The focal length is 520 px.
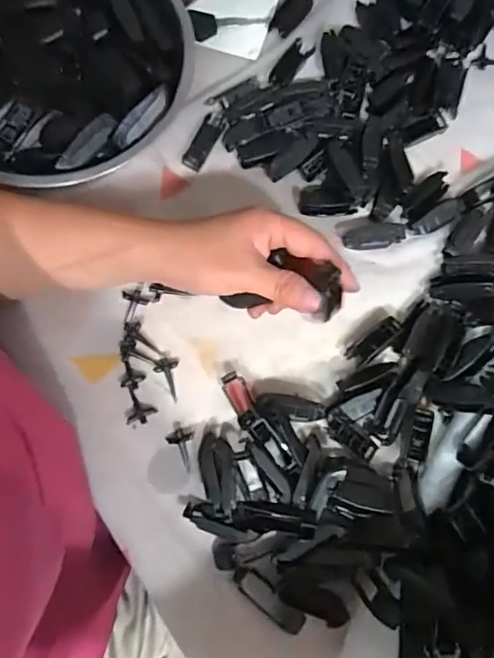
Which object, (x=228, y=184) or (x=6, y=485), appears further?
(x=228, y=184)

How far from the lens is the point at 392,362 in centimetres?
39.4

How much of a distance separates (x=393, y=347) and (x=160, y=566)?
0.227m

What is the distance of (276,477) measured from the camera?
1.218 feet

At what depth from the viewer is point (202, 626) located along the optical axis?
0.375 meters

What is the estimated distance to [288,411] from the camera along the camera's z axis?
0.380 meters

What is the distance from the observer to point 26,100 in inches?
15.31

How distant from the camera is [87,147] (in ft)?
1.243

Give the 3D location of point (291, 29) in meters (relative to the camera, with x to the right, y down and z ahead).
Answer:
(0.040, -0.264, 0.435)

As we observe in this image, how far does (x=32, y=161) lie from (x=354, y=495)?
335mm

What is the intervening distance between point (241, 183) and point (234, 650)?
0.341 meters

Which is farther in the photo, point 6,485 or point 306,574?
point 306,574

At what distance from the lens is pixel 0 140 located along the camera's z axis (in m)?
0.392

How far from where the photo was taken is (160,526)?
0.382 m

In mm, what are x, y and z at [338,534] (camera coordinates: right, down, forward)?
(66, 142, 368)

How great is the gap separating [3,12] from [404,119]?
327 millimetres

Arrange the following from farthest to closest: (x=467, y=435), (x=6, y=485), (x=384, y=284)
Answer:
(x=384, y=284) > (x=467, y=435) > (x=6, y=485)

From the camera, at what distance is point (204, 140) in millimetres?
408

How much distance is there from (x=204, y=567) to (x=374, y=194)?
0.999 feet

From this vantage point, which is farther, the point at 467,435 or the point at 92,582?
the point at 92,582

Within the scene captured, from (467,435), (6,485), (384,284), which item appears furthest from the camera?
(384,284)

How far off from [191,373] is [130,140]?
0.177 metres

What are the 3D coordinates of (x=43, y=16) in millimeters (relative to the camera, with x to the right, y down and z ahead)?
(-157, -245, 405)
